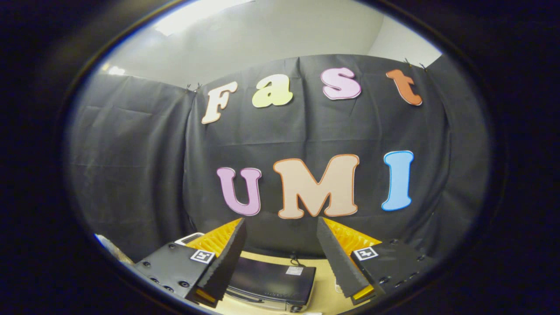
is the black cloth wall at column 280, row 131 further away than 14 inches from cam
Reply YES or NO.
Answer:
YES
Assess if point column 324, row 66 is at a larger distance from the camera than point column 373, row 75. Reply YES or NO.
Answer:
YES
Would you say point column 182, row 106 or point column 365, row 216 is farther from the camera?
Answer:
point column 182, row 106
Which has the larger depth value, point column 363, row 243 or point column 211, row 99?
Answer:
point column 211, row 99
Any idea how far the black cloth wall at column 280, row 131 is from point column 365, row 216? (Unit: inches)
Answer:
23.2 inches
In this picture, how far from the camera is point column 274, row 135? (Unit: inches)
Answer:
25.5 inches
